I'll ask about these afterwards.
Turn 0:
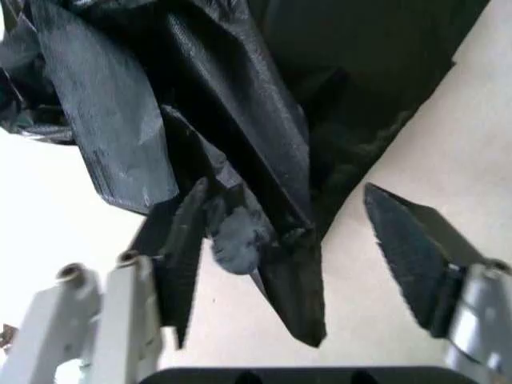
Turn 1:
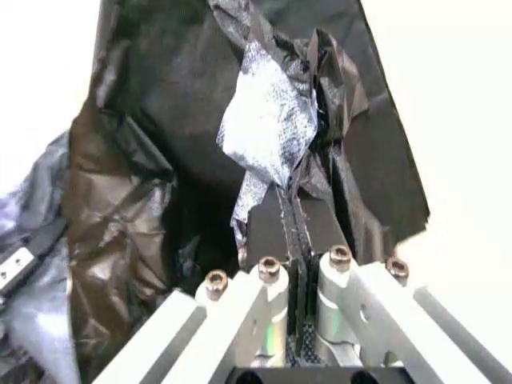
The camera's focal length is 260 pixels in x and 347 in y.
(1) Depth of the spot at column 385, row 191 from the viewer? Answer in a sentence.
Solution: The estimated depth of the spot at column 385, row 191 from the camera is 10.4 inches.
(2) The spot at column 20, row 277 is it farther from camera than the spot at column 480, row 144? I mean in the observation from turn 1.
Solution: Nope.
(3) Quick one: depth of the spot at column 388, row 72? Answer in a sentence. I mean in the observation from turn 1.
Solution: Looking through the camera, the spot at column 388, row 72 is about 9.7 inches away.
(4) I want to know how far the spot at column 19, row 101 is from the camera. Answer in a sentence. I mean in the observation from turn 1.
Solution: Seen from the camera, the spot at column 19, row 101 lies at a depth of 15.4 inches.
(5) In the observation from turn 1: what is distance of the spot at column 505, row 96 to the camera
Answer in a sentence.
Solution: In camera coordinates, the spot at column 505, row 96 has a depth of 9.0 inches.
